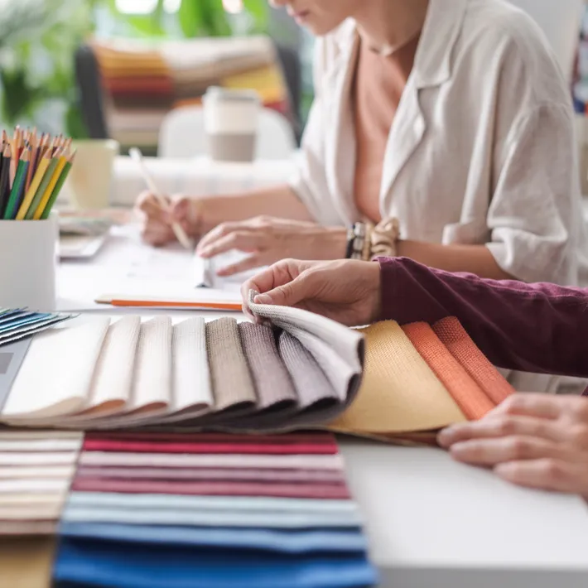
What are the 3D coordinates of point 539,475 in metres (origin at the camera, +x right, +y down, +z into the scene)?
(0.14, 0.10, 0.44)

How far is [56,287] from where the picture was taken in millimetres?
871

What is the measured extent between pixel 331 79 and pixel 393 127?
298 millimetres

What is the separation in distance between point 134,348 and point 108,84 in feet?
9.16

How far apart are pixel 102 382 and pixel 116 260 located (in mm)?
620

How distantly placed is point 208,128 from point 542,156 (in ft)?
3.16

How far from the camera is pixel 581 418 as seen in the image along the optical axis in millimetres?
495

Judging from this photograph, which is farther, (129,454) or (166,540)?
(129,454)

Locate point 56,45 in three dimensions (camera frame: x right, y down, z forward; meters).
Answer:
(-1.05, -1.10, 3.44)

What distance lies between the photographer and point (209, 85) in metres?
3.22

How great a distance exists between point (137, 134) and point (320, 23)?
211 cm

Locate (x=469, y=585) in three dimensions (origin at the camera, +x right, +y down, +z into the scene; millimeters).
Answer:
(82, 137, 363)

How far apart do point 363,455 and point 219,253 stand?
1.92ft

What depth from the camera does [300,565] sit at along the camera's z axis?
0.35 meters

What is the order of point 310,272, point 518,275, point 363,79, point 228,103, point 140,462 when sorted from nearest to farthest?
point 140,462 → point 310,272 → point 518,275 → point 363,79 → point 228,103

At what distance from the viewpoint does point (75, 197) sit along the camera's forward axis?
1515mm

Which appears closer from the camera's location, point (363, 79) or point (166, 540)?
point (166, 540)

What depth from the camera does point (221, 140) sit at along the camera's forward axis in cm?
181

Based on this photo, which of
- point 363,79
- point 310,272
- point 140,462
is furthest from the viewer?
point 363,79

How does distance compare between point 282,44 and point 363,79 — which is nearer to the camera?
point 363,79

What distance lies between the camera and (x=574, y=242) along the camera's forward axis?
109cm

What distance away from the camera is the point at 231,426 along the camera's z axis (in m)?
0.47

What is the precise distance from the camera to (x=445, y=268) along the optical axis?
1.02 m
